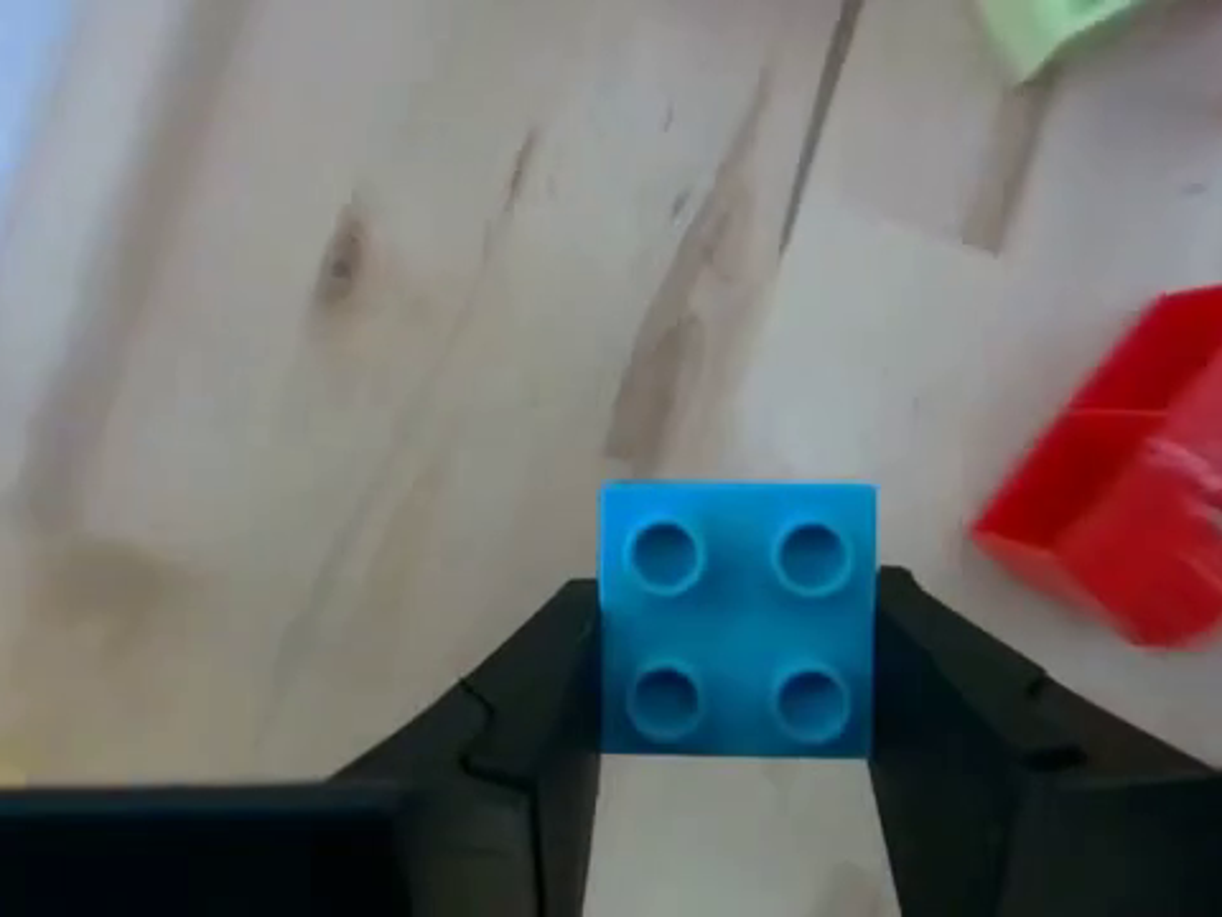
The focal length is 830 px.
### Grasp planning: width of the small light-blue block at (x=734, y=561)? Tell me briefly.
The real-world width of the small light-blue block at (x=734, y=561) is close to 1.2 inches.

### From this vantage point, how far off is the small light-blue block at (x=734, y=561)? Tell me briefly.
The estimated depth of the small light-blue block at (x=734, y=561) from the camera is 3.6 inches.

